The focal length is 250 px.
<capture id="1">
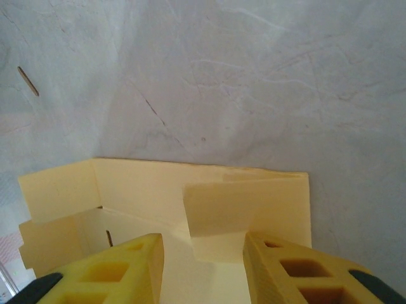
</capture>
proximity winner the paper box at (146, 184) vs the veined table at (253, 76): the veined table
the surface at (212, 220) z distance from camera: 10.2 cm
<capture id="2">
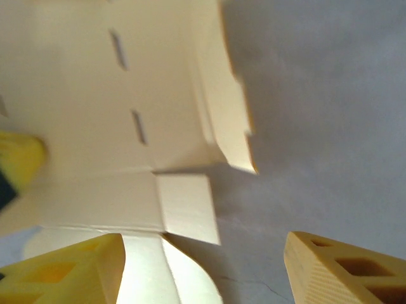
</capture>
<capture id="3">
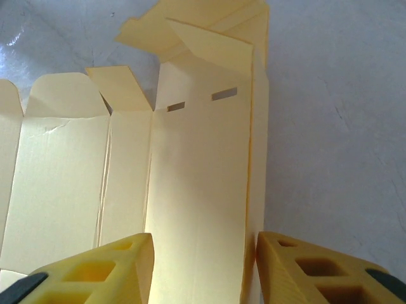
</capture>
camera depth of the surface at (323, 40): 16.6 cm
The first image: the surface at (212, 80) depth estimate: 10.0 cm
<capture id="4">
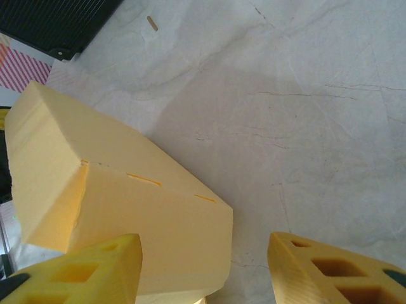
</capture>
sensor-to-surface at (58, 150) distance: 10.5 cm
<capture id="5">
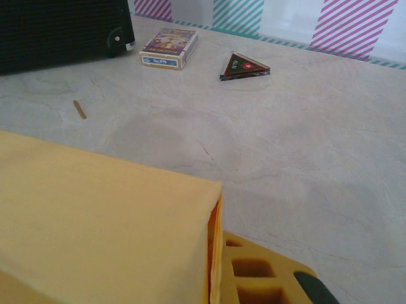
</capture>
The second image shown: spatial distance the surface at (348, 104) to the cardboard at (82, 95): 15.4 cm
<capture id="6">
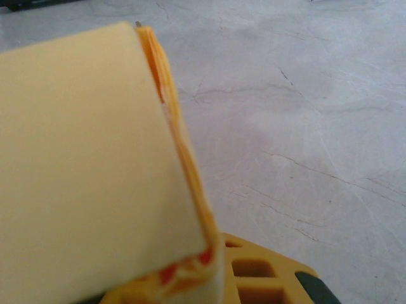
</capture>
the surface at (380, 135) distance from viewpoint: 14.1 cm
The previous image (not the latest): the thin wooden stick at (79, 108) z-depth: 28.3 cm
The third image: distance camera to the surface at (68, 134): 21.7 cm
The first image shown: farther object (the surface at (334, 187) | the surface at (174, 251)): the surface at (174, 251)
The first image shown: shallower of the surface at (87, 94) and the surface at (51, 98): the surface at (87, 94)
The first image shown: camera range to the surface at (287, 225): 9.0 cm
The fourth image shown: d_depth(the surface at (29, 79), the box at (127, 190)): 47.8 cm
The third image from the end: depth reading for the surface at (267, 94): 18.0 cm
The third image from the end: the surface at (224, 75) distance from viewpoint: 21.1 cm
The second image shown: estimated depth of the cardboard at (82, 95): 16.5 cm
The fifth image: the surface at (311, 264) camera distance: 16.9 cm
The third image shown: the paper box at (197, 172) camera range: 16.2 cm
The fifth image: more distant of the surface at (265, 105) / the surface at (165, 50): the surface at (165, 50)
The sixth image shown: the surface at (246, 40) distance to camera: 21.8 cm
